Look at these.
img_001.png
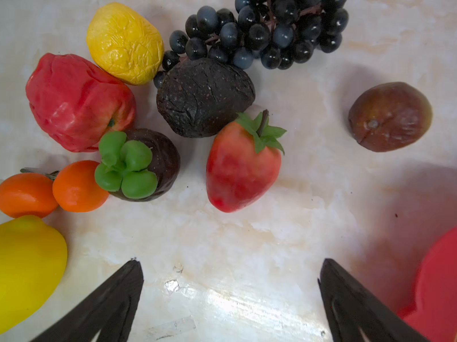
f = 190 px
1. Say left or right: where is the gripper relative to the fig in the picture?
left
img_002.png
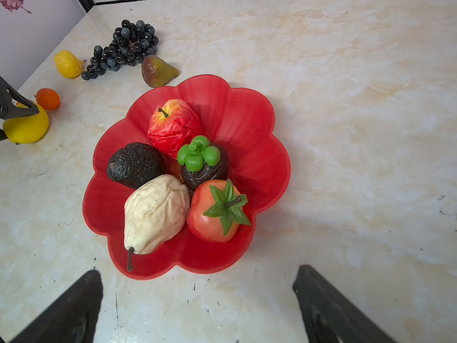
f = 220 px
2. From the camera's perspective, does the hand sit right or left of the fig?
right
